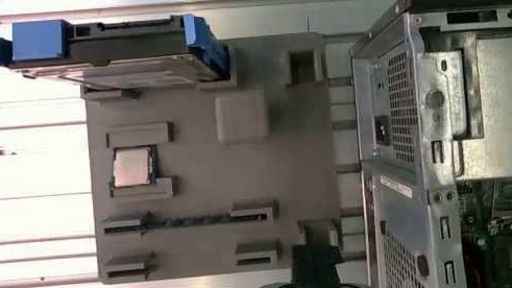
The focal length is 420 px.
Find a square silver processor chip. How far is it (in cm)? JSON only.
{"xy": [132, 163], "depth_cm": 35.7}
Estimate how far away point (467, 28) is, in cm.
21.4
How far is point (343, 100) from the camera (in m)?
0.381
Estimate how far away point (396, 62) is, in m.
0.289
